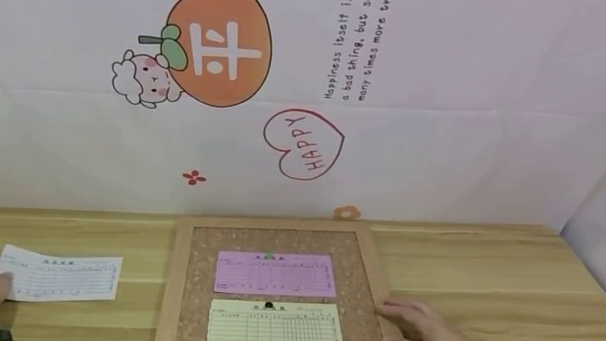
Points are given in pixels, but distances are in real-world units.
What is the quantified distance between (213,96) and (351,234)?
31.7 cm

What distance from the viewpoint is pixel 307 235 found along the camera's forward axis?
717 mm

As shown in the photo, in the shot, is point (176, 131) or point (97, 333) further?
point (176, 131)

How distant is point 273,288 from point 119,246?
245 mm

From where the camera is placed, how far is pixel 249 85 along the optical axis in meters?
0.588

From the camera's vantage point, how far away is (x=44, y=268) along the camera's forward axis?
1.968ft

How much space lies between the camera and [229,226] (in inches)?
28.26

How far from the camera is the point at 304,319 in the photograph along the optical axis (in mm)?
575

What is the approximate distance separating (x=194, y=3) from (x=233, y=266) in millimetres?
373

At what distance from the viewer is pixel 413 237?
2.447ft

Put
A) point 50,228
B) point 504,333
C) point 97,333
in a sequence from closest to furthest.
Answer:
point 97,333 < point 504,333 < point 50,228

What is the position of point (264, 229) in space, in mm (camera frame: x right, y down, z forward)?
(-60, 103, 719)

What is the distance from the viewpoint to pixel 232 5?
1.712 ft

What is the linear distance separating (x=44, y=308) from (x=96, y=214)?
0.210 metres

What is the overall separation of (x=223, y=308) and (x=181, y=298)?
5.6cm

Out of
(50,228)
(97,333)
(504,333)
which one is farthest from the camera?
(50,228)

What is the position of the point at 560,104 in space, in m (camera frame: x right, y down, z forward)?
(0.330, -0.092, 0.652)

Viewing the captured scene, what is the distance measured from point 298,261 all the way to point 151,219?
252 mm

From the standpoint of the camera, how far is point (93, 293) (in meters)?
0.583

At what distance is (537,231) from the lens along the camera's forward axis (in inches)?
32.15

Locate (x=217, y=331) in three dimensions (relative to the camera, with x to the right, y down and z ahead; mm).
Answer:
(-103, 216, 541)

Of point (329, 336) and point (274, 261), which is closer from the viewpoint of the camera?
point (329, 336)

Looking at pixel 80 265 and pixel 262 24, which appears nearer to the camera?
pixel 262 24
